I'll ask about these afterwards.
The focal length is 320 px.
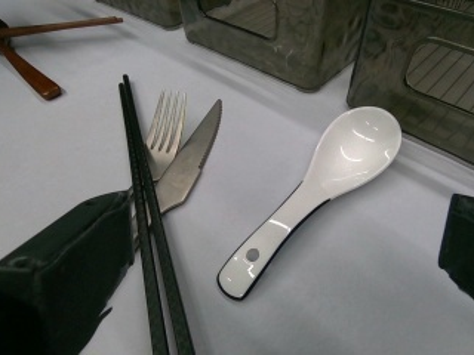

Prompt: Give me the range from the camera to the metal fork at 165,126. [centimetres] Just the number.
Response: 20.9

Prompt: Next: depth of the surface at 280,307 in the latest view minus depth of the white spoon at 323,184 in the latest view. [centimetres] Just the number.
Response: -2.8

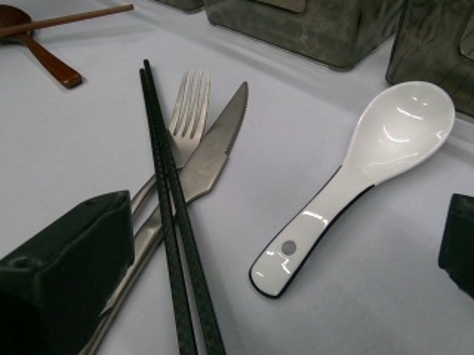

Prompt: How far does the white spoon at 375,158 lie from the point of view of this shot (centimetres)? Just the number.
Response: 15.1

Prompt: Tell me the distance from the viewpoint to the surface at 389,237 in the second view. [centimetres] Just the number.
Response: 13.6

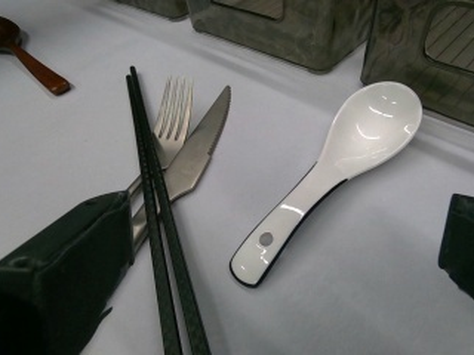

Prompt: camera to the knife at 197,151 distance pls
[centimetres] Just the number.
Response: 19.1

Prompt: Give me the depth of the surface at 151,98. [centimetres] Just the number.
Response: 23.9

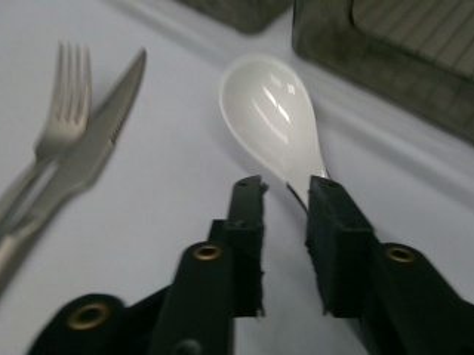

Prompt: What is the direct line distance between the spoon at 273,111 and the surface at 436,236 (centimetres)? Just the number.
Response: 8.7

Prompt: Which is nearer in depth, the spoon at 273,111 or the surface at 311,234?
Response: surface at 311,234

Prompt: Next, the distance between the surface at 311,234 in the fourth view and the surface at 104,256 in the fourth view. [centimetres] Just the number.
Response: 9.3

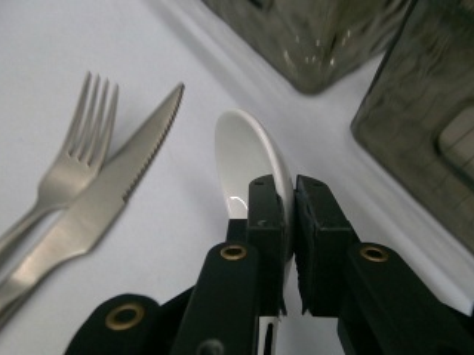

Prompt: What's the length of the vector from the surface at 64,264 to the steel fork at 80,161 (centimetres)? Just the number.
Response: 4.7

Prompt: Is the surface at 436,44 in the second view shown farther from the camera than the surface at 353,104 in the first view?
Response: no

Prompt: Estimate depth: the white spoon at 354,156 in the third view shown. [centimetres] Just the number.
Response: 16.0

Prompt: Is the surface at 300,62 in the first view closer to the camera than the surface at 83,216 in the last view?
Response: no

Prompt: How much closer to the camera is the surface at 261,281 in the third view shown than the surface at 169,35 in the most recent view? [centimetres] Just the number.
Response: 6.0

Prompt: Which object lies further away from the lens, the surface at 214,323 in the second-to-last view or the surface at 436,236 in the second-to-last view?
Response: surface at 436,236 in the second-to-last view

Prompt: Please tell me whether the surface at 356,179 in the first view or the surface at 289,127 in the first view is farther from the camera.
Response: surface at 289,127 in the first view

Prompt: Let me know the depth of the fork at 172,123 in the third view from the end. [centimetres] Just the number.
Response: 20.3

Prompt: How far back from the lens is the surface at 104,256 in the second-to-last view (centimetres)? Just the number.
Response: 13.9

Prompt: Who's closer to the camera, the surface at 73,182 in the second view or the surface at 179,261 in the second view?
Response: surface at 179,261 in the second view

